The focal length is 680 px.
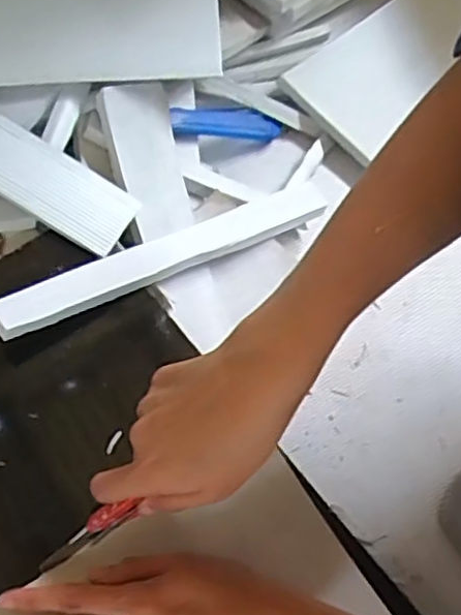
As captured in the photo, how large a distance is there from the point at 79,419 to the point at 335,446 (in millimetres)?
201

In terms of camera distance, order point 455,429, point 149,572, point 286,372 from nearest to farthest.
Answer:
1. point 286,372
2. point 149,572
3. point 455,429

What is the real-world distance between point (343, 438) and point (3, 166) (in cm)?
32.1

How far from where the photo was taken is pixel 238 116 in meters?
0.61

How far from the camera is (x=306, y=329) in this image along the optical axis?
32.4 cm

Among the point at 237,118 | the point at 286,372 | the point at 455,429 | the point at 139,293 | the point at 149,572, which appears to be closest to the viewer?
the point at 286,372

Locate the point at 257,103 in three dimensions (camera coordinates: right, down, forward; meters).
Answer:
(0.020, -0.178, 0.633)

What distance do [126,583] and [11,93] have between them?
1.173 feet

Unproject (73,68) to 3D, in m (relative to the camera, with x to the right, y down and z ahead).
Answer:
(-0.117, -0.173, 0.500)

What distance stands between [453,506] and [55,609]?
11.64 inches

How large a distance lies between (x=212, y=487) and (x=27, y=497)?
5.59 inches

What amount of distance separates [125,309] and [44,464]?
12.2 cm

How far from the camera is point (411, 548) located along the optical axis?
49.8cm

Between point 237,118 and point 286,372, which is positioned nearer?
point 286,372

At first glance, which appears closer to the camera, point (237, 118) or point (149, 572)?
point (149, 572)

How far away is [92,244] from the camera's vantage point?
1.575 feet

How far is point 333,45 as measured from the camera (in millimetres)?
666

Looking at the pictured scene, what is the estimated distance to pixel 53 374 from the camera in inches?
17.25

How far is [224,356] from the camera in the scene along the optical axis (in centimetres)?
33.6

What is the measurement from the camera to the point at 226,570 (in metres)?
0.38

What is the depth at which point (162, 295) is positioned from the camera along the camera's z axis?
19.53 inches

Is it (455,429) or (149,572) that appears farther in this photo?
(455,429)

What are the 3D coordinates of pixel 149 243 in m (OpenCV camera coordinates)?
(-0.060, -0.044, 0.488)
